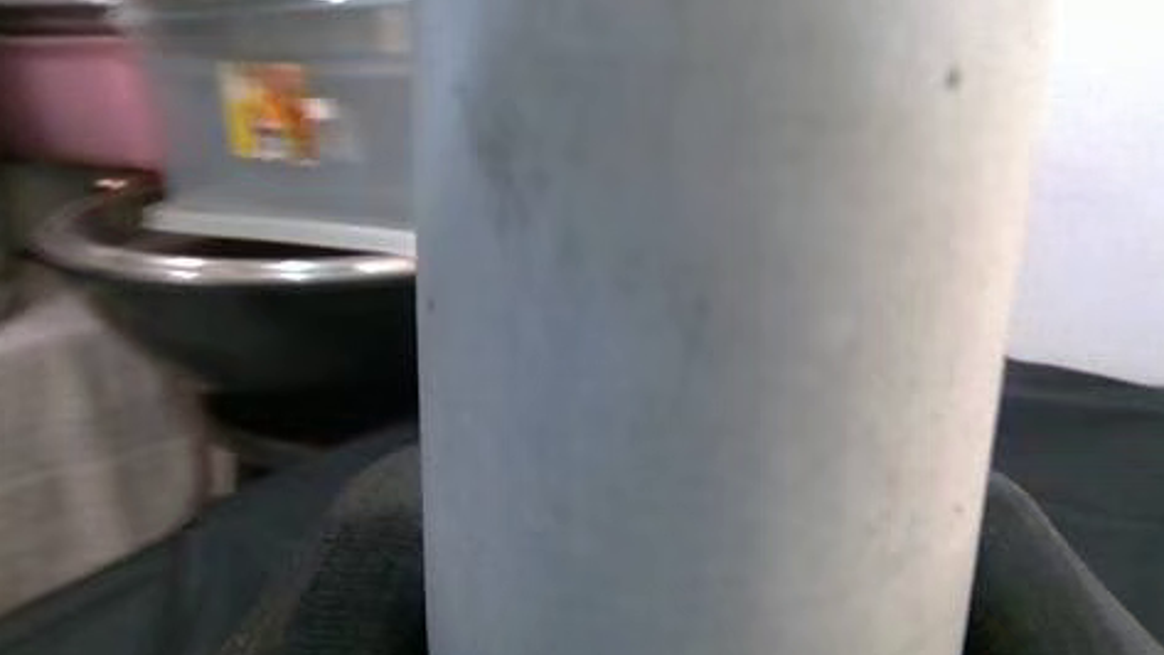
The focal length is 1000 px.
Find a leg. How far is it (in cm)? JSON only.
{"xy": [717, 353], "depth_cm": 5.1}
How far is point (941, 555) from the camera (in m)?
0.057
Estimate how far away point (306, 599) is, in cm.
6.6
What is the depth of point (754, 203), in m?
0.049
